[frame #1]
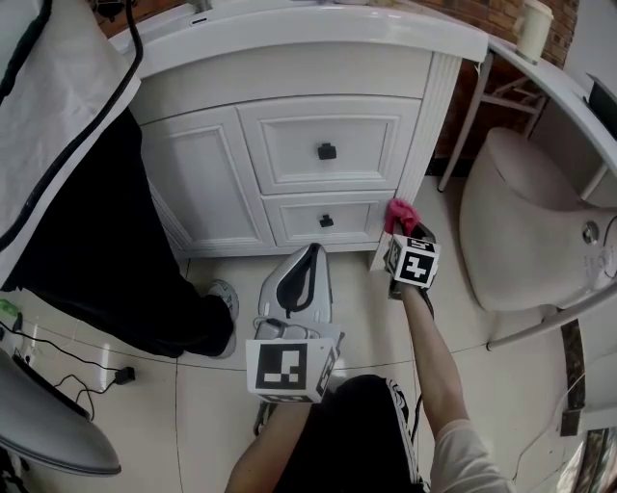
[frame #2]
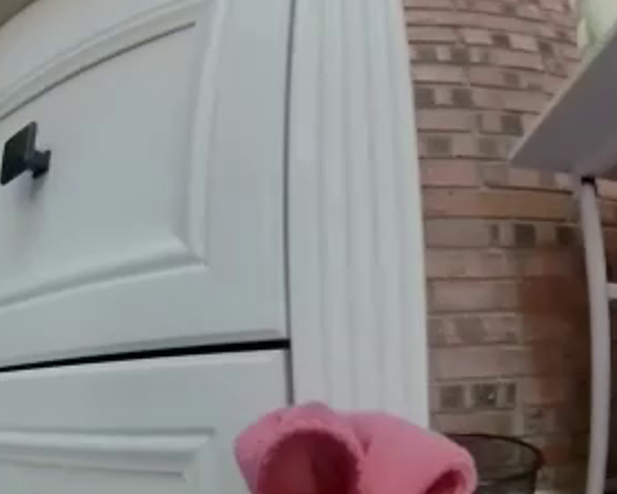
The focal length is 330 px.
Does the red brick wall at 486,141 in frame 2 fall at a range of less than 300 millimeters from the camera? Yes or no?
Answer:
no
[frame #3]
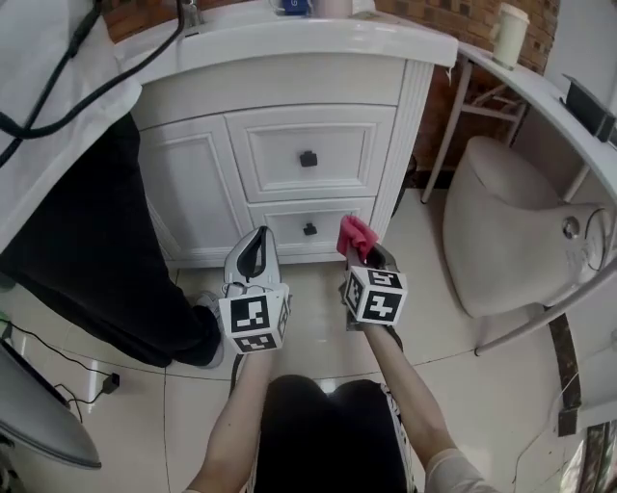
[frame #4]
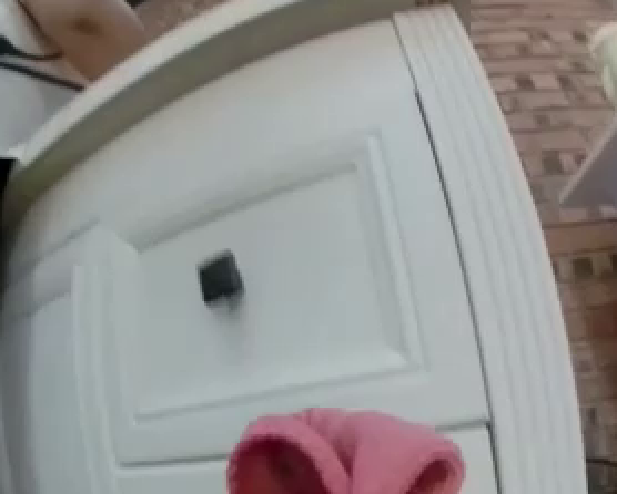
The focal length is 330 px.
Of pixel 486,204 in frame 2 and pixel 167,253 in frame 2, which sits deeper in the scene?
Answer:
pixel 486,204 in frame 2
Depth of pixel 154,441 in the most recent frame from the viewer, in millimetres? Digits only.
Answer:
214
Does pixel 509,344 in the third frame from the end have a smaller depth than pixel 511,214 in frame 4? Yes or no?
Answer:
no
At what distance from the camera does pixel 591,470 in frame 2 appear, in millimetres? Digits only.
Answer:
343
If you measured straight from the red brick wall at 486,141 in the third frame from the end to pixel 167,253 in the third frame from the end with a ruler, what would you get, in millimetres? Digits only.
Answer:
695
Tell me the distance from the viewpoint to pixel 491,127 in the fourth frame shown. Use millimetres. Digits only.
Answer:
209
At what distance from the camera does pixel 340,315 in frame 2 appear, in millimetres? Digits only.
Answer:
120
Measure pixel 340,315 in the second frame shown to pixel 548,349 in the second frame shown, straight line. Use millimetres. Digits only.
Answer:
607
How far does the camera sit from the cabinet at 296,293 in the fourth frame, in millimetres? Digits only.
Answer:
218
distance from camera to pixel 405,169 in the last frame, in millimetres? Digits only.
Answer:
218
